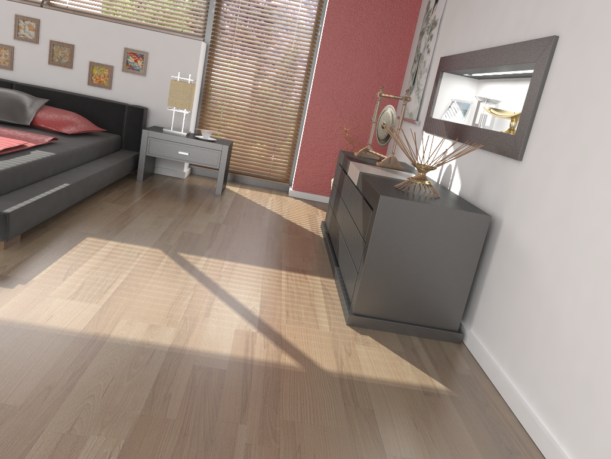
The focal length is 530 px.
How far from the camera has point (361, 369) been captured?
2.01 m

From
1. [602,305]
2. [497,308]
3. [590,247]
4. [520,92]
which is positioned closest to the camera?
[602,305]

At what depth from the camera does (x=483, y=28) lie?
2.99m

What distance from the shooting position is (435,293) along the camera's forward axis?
238cm

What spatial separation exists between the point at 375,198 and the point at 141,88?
3.04m

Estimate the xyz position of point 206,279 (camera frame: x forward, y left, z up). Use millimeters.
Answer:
(2581, 485, -243)

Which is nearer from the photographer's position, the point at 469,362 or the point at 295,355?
the point at 295,355

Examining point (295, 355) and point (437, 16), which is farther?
point (437, 16)

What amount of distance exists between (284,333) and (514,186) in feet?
3.81

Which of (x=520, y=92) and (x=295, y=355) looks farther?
(x=520, y=92)

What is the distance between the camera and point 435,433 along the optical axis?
171cm

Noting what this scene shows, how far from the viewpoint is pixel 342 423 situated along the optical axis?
65.2 inches

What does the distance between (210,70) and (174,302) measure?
3.13 m

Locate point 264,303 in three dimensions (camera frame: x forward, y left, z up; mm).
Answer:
(2440, 191, -340)

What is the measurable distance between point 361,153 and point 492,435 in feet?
7.60

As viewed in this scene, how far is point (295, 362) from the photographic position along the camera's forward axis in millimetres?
1968

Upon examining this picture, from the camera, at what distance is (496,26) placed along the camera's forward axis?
280 centimetres

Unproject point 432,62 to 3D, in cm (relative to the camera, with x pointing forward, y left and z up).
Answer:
(392, -94, 124)

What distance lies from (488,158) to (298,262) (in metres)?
1.20

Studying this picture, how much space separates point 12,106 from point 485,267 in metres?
3.46

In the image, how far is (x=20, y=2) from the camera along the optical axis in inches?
182

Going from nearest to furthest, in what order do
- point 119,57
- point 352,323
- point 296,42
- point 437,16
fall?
point 352,323
point 437,16
point 119,57
point 296,42

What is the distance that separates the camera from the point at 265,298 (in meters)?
2.50
